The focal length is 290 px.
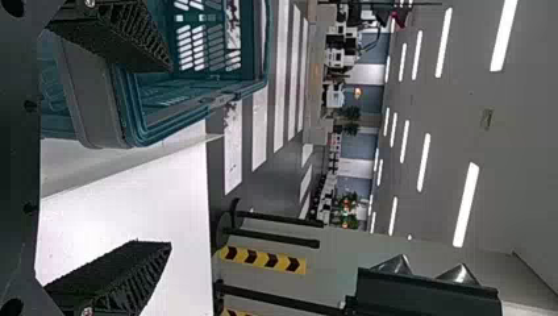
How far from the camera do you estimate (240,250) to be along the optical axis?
2.562 meters

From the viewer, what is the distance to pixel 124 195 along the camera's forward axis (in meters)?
0.387

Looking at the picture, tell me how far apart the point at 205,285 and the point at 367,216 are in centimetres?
1285.0

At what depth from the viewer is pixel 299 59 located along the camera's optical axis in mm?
5336

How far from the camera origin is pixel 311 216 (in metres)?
9.057

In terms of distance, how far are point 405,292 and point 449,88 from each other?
14.823ft

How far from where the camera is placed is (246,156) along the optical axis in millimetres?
3058

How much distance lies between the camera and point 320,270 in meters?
2.384

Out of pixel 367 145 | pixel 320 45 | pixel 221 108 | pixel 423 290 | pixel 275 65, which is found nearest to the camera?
pixel 423 290

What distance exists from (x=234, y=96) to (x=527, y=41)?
375.5 cm

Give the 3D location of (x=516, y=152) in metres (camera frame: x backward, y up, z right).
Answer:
(-2.828, 0.046, 2.375)

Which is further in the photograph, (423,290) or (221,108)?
(221,108)

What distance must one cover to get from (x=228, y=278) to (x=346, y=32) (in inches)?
332.08

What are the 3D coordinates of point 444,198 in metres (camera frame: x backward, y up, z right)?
(-4.648, -0.680, 2.703)

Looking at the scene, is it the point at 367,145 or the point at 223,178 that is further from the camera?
the point at 367,145

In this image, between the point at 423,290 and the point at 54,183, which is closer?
the point at 54,183

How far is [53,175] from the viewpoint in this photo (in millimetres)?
293

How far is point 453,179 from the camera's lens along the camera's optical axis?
14.199ft

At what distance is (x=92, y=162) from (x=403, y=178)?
826.4 cm

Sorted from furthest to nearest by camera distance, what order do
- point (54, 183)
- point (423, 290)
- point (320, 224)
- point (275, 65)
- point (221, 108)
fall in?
point (275, 65)
point (320, 224)
point (221, 108)
point (423, 290)
point (54, 183)

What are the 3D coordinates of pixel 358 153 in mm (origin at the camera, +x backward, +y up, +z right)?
(-12957, 149, 3605)

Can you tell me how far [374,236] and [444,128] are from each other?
3.125 m

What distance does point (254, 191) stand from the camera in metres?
3.465
